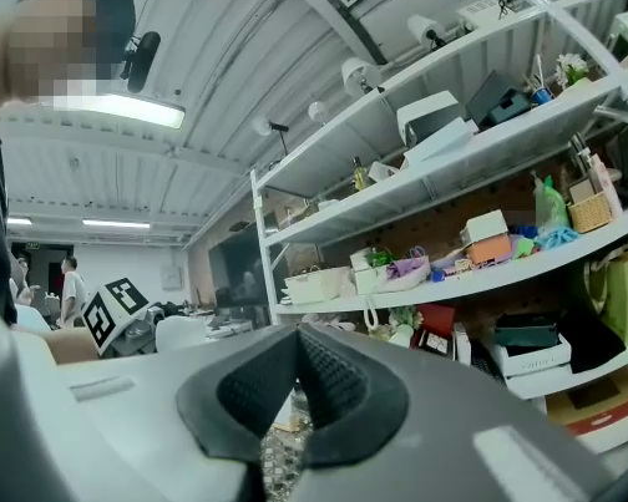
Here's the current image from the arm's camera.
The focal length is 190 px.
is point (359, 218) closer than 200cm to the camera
Yes.
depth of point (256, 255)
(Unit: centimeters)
I'd say 150.1cm.
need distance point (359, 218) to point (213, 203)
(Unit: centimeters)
I get 312.7cm.
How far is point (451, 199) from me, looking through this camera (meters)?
About 0.986m from the camera.
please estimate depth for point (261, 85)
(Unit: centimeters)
Roughly 126.6cm.
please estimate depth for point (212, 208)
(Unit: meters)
It's 3.383m away.
